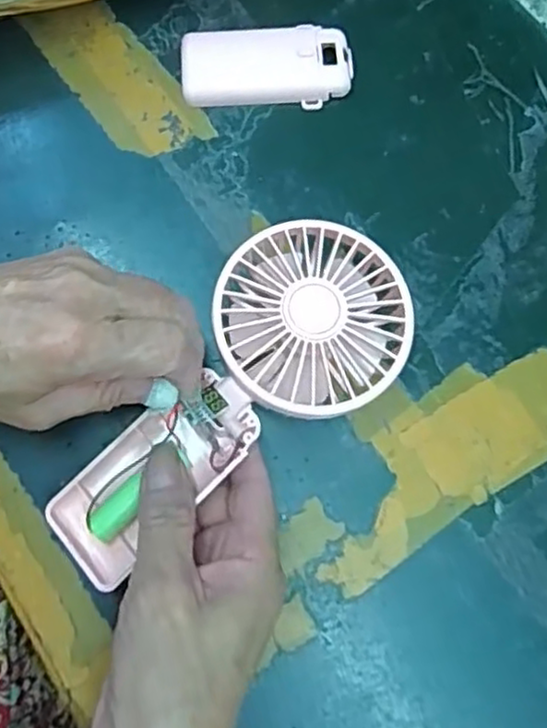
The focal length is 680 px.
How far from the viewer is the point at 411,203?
35.6 cm

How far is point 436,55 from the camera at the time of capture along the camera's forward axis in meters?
0.367

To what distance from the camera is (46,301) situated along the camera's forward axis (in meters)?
0.245

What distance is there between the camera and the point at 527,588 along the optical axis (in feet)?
1.108

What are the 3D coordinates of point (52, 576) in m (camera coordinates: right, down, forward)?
(-0.100, 0.089, 0.322)

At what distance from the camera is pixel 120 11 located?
35.7cm

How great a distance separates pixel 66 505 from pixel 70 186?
15.9cm

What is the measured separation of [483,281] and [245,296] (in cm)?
13.1

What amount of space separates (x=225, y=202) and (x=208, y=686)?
0.213 metres

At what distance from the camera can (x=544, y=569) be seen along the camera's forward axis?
0.340m

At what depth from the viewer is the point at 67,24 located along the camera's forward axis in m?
0.354

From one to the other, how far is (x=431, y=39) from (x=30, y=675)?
394 millimetres

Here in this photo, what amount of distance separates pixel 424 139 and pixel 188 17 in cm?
15.3

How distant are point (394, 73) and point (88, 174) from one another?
18.0cm

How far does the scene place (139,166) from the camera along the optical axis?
34.7 centimetres

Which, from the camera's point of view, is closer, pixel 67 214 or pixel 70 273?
pixel 70 273

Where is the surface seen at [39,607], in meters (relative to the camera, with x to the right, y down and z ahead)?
(-0.105, 0.102, 0.321)

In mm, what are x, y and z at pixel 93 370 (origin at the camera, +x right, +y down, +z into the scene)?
(-65, 0, 246)

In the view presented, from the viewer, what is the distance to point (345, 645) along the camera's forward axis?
0.330 metres

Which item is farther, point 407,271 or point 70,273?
point 407,271
